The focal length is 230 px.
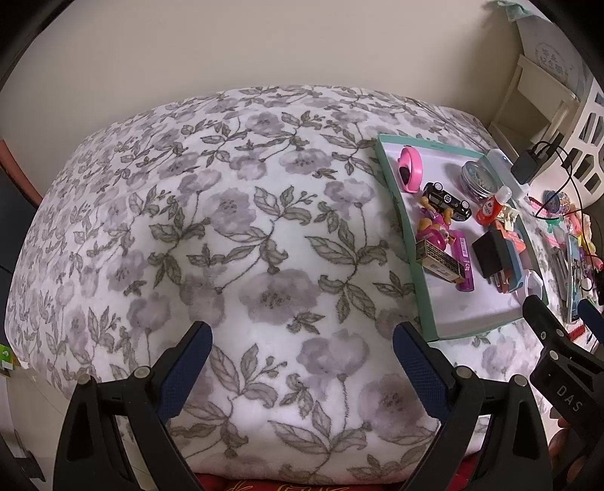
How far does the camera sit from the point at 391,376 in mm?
195

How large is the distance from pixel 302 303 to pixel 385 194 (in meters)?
0.181

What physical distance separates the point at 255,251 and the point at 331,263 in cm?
8.4

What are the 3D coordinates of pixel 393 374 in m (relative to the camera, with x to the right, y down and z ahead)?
(0.091, 0.112, 0.196)

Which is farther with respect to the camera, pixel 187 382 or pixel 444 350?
pixel 444 350

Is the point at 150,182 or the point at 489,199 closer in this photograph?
the point at 489,199

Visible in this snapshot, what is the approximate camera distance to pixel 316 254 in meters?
0.252

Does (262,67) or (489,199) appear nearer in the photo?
(489,199)

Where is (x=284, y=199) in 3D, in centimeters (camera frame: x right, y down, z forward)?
(-2.1, -7.6, 28.6)

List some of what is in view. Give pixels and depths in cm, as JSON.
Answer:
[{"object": "shallow teal-rimmed tray", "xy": [394, 196], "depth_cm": 26.8}, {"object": "blanket", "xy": [226, 226], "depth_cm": 27.0}]

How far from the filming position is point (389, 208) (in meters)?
0.278

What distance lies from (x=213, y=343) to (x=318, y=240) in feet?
0.520

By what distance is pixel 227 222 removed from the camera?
273 millimetres

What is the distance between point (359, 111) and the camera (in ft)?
1.241

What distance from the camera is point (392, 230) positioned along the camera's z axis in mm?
265

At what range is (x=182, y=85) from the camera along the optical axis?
16.75 inches

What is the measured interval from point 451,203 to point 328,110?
291mm

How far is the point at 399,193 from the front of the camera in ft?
0.822
